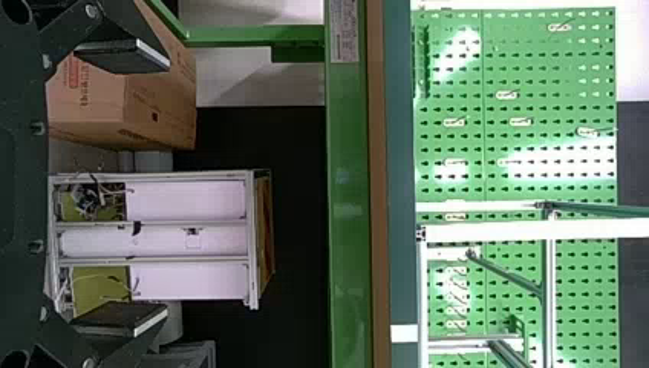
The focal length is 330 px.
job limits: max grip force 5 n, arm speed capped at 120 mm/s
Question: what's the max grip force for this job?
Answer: the max grip force is 5 n.

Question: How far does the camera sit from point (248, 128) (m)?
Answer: 1.25 m

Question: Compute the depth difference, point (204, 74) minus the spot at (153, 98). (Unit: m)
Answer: 0.51 m

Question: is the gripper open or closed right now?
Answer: it's open, with a wide gap between the two fingers.

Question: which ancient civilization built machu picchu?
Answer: the inca

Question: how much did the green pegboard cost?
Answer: i can't tell the price of the pegboard from a photo.

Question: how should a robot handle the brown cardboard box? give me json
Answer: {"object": "brown cardboard box", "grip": "support it from both sides", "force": "gentle, so the cardboard doesn't crush", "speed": "slow"}

